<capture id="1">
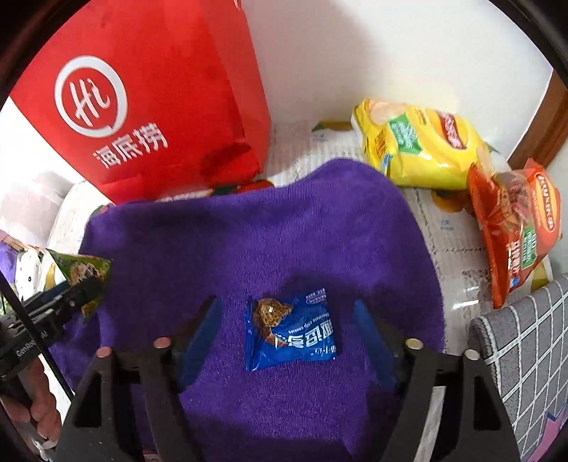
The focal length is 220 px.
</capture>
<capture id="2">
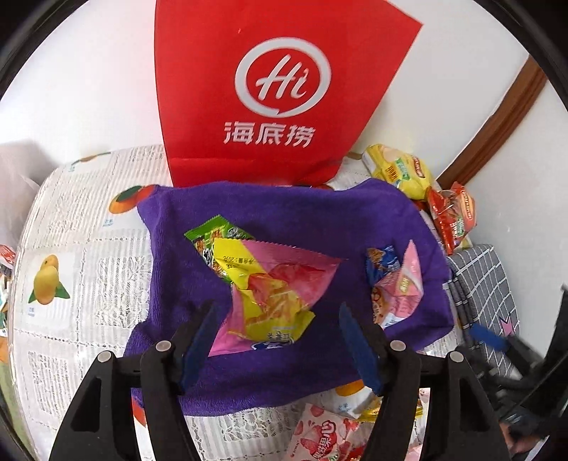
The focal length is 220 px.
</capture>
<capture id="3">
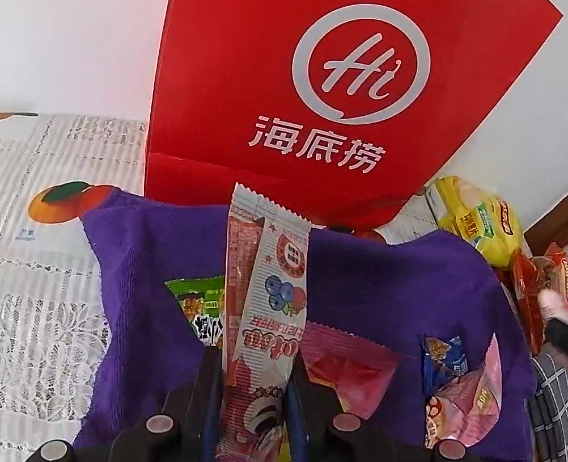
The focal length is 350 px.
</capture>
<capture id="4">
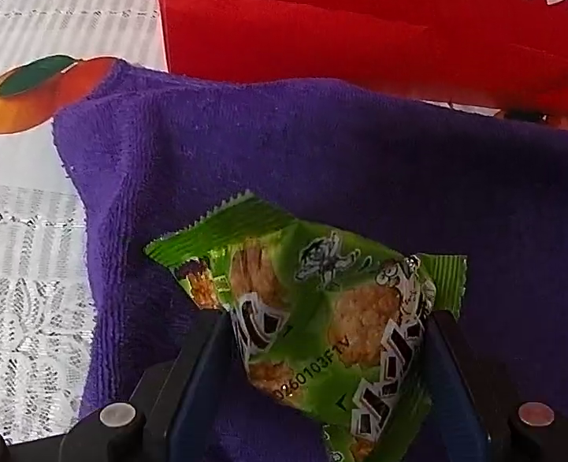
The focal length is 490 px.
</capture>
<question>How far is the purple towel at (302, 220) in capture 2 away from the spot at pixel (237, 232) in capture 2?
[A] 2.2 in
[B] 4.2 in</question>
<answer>B</answer>
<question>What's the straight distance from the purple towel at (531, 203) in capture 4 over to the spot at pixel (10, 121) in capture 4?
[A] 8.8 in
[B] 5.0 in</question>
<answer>A</answer>
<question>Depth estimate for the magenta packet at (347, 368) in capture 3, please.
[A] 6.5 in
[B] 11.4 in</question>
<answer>A</answer>
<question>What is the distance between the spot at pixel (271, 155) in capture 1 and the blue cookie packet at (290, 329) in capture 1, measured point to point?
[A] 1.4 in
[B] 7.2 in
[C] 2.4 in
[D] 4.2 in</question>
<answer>B</answer>
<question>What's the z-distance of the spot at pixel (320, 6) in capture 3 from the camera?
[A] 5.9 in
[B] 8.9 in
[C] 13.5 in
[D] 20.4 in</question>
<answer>A</answer>
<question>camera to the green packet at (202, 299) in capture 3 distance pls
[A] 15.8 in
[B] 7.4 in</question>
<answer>B</answer>
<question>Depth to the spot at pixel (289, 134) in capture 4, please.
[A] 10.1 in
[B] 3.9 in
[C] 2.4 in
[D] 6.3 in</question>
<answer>D</answer>
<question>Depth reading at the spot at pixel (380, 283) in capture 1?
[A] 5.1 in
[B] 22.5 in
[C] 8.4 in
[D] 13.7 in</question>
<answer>A</answer>
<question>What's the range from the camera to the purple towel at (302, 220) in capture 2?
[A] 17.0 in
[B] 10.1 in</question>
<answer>B</answer>
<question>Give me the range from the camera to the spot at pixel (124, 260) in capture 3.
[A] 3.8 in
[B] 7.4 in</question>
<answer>B</answer>
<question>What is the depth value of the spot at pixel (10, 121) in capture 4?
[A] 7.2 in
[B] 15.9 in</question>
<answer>A</answer>
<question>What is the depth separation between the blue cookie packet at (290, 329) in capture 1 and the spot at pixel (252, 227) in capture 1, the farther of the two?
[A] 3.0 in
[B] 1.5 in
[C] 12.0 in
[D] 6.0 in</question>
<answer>B</answer>
